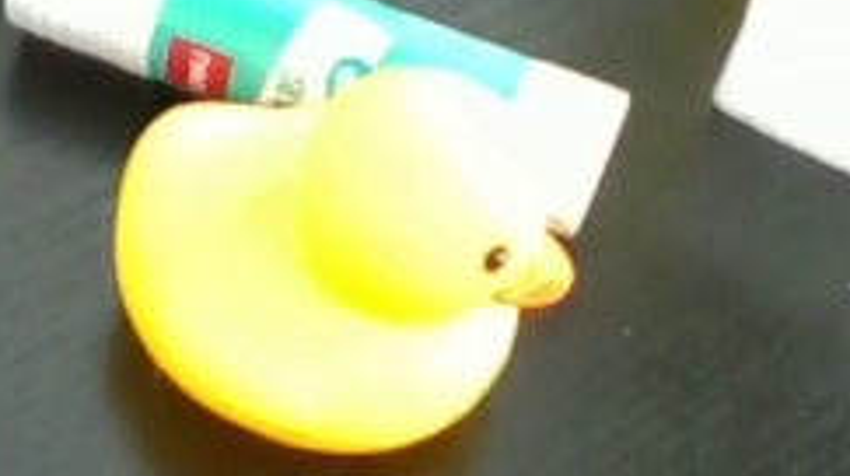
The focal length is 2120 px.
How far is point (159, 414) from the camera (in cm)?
25.9
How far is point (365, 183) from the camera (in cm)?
23.8
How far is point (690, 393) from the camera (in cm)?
27.2
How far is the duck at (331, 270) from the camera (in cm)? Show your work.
Real size ≈ 5.3 cm
Edge pixels: (124, 306), (551, 232)
Size in pixels = √((551 − 124)² + (306 − 232)²) = 433 px
Distance = focal length × real size ÷ size in pixels = 2120 × 5.3 ÷ 433 = 25.9 cm
